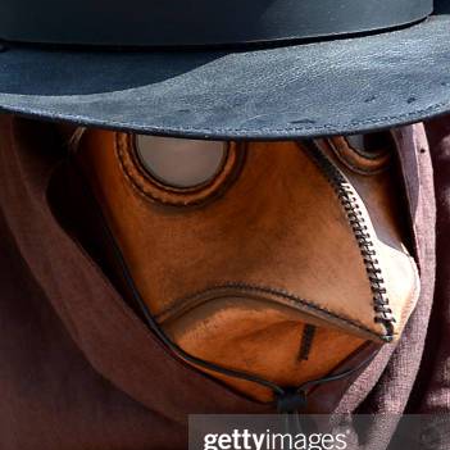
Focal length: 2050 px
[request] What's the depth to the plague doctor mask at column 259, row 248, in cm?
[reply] 105.7
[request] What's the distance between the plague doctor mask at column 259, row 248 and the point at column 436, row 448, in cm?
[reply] 18.1
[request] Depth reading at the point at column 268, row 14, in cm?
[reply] 103.1
